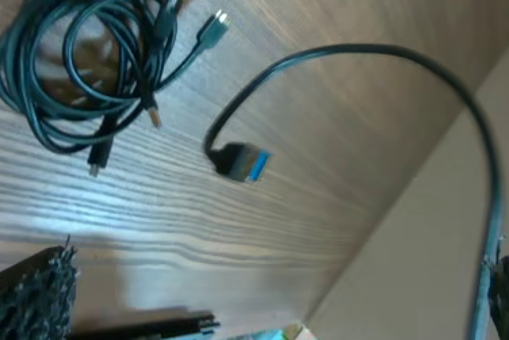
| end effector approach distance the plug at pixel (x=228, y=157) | 30 centimetres. |
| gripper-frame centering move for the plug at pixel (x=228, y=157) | Left 6 centimetres / down 15 centimetres. |
